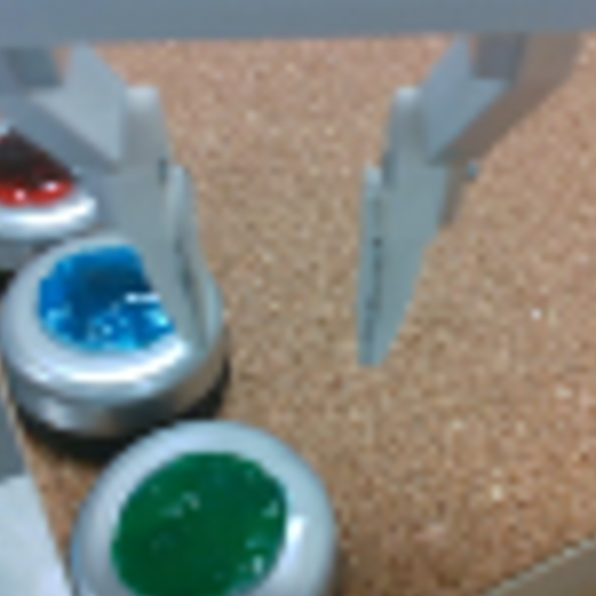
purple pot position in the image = Not visible
